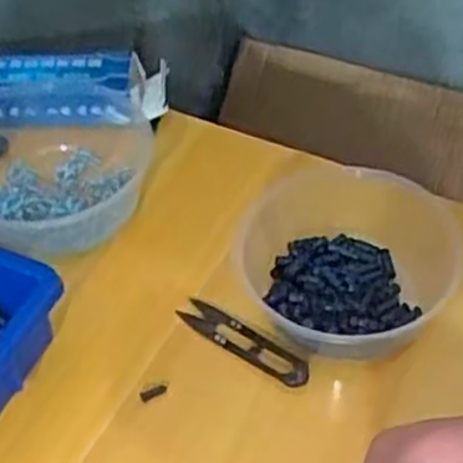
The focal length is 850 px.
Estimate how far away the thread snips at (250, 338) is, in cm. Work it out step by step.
Edge pixels: (180, 309), (306, 384)
Physical span ≈ 9.6 cm
Apparent span = sqrt((306 - 180)^2 + (384 - 309)^2) = 147 px
Depth = focal length * physical span / apparent span = 850 * 9.6 / 147 = 55.5 cm
